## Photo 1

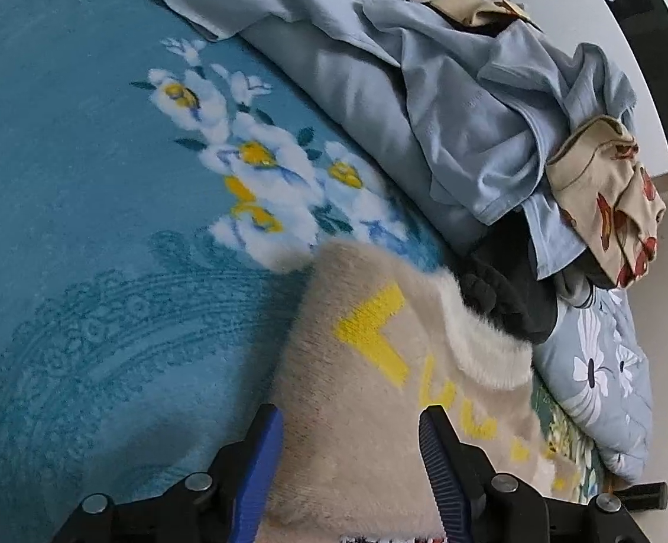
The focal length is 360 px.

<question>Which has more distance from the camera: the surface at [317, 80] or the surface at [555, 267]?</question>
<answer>The surface at [555, 267].</answer>
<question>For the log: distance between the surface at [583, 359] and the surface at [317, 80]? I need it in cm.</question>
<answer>51.4 cm.</answer>
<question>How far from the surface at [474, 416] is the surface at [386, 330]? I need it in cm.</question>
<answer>12.7 cm.</answer>
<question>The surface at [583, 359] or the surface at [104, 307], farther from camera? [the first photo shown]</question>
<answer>The surface at [583, 359].</answer>
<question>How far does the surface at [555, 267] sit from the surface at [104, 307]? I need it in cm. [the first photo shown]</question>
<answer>33.6 cm.</answer>
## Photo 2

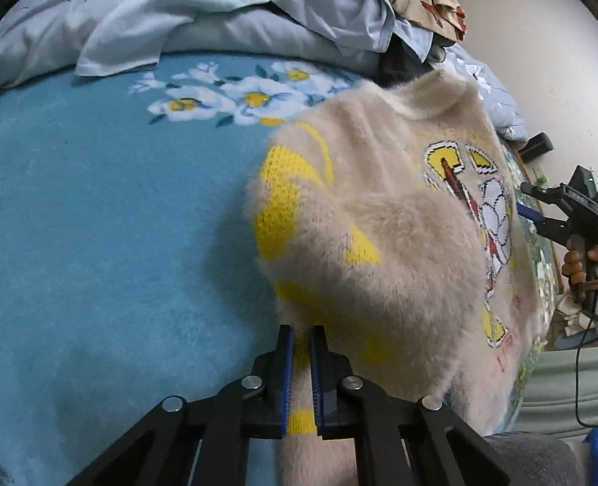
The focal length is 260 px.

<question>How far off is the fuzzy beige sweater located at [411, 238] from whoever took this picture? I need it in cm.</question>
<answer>11.4 cm.</answer>
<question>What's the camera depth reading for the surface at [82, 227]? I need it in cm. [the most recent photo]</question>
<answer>11.4 cm.</answer>
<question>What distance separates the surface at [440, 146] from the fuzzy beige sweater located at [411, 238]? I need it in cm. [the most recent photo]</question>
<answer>20.4 cm.</answer>
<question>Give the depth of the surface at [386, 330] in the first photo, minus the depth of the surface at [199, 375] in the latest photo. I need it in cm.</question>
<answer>5.9 cm.</answer>
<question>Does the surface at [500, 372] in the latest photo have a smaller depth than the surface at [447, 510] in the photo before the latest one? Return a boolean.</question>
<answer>False</answer>
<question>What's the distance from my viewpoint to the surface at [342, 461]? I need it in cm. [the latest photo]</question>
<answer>11.4 cm.</answer>
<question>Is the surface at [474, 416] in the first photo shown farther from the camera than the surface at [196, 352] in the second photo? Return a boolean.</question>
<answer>True</answer>
